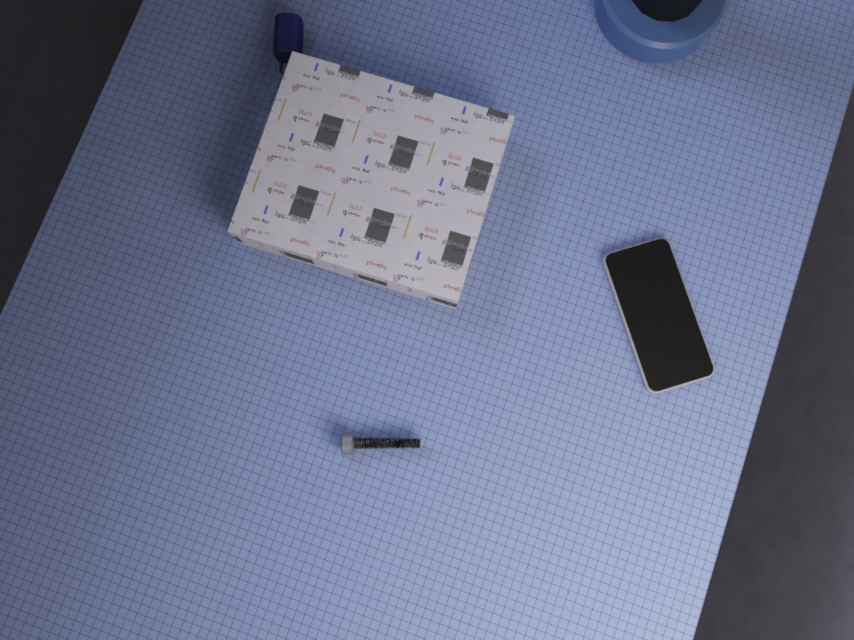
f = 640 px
[request] Distance of the bolt located at 374,442 from the lens? Use centimeters. Digits only.
[reply] 60.1
[request] Give the depth of the spot at pixel 87,282 relative to the camera. Use centimeters. Digits only.
[reply] 63.7
[request] I'd like the distance from the camera to the box located at 372,179. Use centimeters. Digits only.
[reply] 60.0
